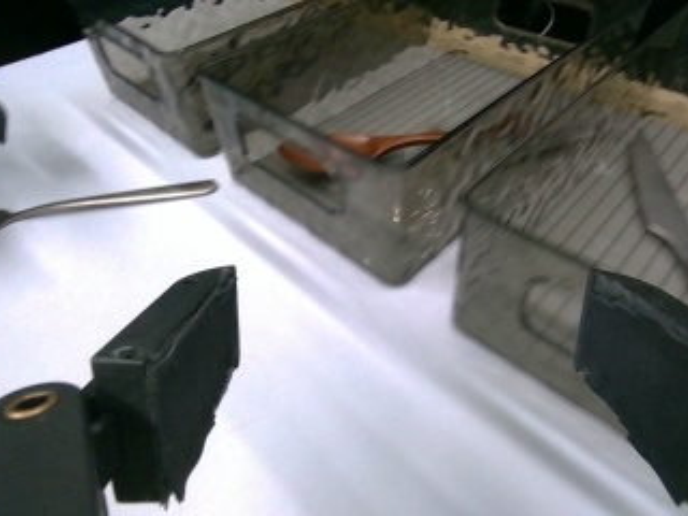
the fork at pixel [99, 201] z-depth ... 12.0 in
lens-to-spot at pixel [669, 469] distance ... 2.8 in
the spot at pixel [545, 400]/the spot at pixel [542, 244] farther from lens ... the spot at pixel [545, 400]
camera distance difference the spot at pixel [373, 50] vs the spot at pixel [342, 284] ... 4.2 in
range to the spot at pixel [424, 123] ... 13.6 in
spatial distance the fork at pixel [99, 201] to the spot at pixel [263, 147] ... 5.0 in
